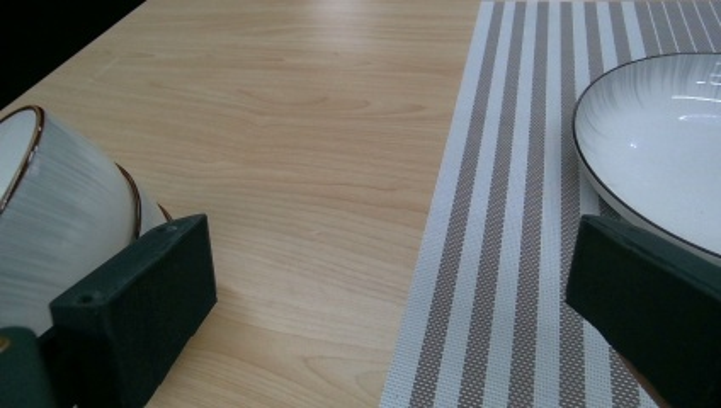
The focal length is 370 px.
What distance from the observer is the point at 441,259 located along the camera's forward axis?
23.0 centimetres

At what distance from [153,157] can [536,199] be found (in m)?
0.32

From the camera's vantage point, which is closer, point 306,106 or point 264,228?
point 264,228

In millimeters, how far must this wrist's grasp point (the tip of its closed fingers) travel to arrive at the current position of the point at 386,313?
117

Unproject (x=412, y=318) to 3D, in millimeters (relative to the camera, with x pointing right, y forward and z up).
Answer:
(30, 210, -66)

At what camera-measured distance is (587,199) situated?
24.1 cm

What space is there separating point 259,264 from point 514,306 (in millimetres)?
160

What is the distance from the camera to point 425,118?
31.2 centimetres

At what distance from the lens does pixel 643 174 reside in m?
0.24

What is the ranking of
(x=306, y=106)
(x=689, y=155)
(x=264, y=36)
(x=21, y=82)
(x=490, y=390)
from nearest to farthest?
(x=490, y=390) → (x=689, y=155) → (x=306, y=106) → (x=264, y=36) → (x=21, y=82)

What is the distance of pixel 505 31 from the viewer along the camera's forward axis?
37.4 cm

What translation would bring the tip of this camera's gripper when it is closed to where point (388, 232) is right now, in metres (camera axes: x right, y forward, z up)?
(0.010, 0.136, -0.013)

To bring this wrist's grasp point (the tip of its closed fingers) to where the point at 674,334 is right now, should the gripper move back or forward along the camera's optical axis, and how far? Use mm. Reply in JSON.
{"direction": "back", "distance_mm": 47}

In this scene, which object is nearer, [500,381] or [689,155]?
[500,381]

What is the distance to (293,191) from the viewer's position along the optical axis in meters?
0.28

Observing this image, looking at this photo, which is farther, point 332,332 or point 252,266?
point 252,266

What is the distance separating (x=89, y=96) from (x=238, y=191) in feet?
0.88

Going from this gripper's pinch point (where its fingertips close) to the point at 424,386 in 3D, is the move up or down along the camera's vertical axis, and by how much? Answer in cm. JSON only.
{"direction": "down", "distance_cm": 8.7}

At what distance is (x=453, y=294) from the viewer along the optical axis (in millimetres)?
215

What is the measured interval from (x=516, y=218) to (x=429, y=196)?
0.192 feet

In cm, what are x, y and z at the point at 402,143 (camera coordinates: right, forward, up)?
(3.4, 29.7, 4.8)

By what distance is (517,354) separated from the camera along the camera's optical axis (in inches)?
7.52

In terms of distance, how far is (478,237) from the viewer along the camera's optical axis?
0.24m

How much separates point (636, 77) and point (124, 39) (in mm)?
575

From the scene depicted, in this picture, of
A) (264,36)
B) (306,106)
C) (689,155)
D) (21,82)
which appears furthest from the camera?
(21,82)

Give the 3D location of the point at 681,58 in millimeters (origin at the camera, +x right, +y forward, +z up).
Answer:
(232, 265, 105)

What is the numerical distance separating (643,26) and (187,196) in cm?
44.0
